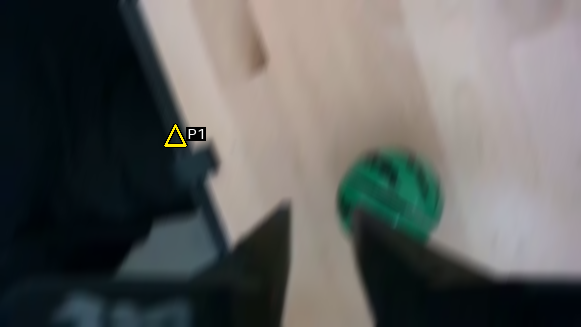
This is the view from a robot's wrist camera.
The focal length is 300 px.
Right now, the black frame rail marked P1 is 5 inches from the gripper tips.
